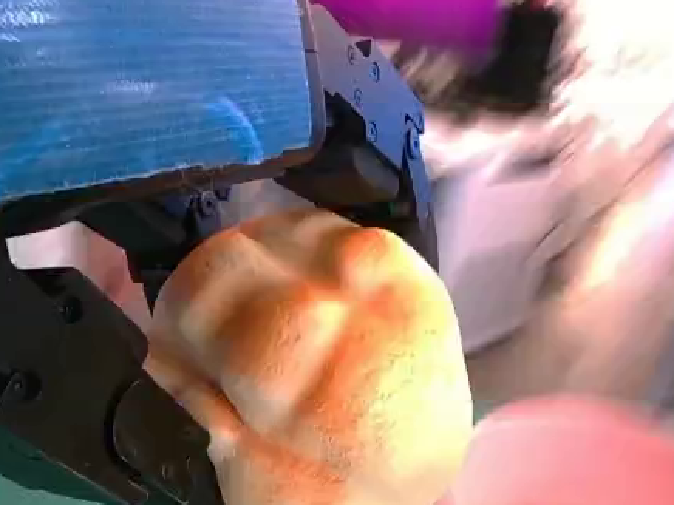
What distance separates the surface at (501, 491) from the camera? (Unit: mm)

Seen from the camera, the surface at (501, 491) lies at a depth of 316 mm.

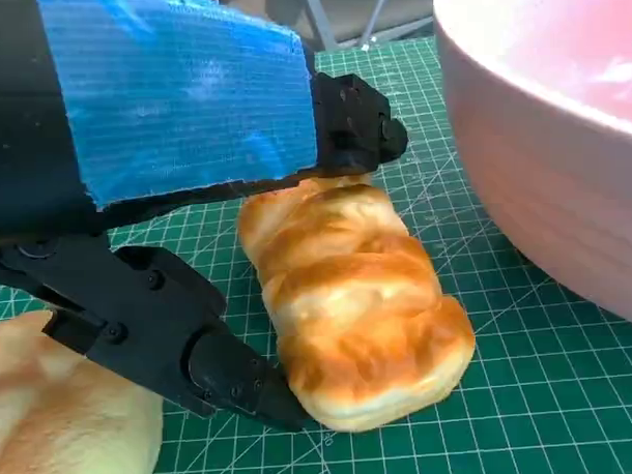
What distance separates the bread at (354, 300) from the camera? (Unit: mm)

Seen from the camera, the bread at (354, 300) lies at a depth of 107 mm.

